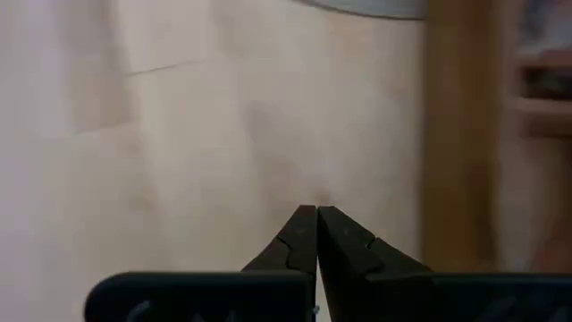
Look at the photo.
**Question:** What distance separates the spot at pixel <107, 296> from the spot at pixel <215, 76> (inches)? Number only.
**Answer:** 4.4

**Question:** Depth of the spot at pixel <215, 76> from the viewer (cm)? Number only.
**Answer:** 13.2

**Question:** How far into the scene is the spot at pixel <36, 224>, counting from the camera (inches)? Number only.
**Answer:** 5.0

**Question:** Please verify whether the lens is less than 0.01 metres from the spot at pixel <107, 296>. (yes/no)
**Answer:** No

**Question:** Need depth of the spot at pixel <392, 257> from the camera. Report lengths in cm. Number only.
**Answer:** 6.4

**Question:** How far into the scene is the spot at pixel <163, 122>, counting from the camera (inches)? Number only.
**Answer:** 5.1

